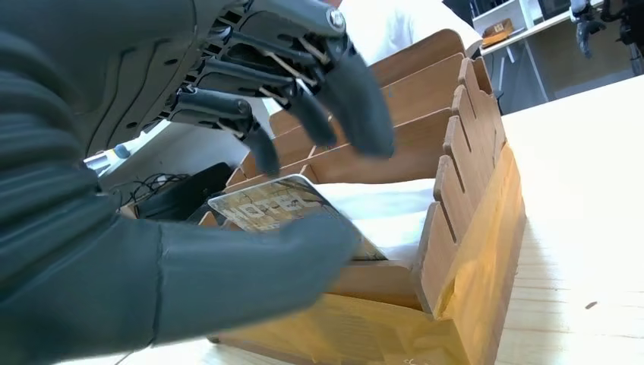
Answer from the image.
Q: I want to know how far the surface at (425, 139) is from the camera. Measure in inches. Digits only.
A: 6.4
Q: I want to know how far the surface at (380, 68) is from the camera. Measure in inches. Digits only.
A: 8.8
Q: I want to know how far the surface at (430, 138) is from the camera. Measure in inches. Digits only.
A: 6.3
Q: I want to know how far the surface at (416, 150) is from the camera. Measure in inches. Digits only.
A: 6.6
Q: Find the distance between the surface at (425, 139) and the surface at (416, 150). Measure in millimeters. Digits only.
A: 8
